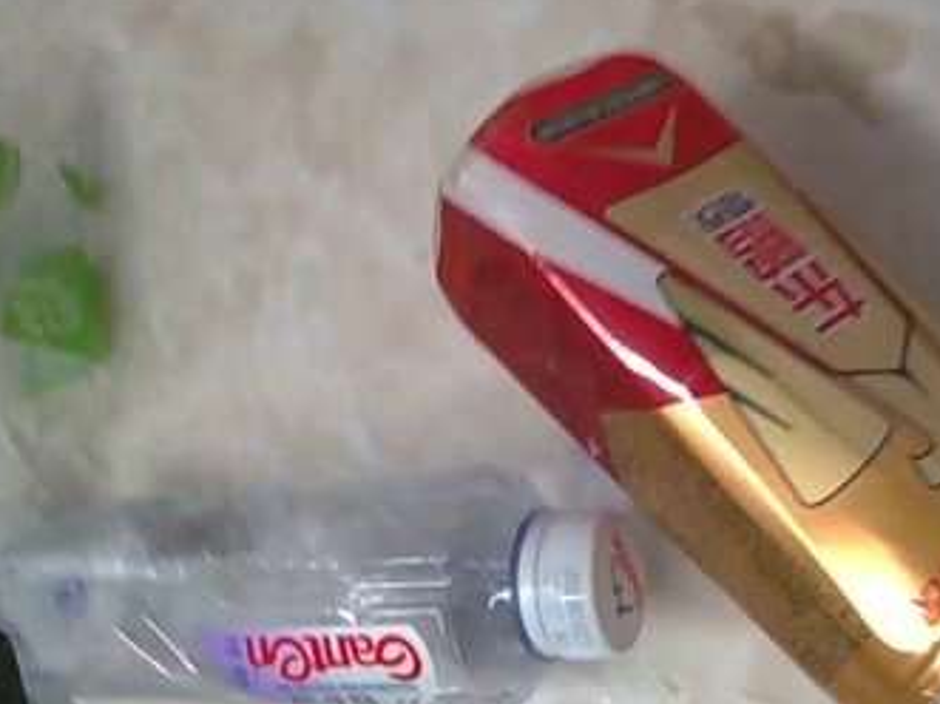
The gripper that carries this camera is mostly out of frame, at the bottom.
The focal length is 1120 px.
Prompt: How far does the hand have to reach forward to get level with the white cap?
A. 22.8cm
B. 11.4cm
C. 5.7cm
Response: B. 11.4cm

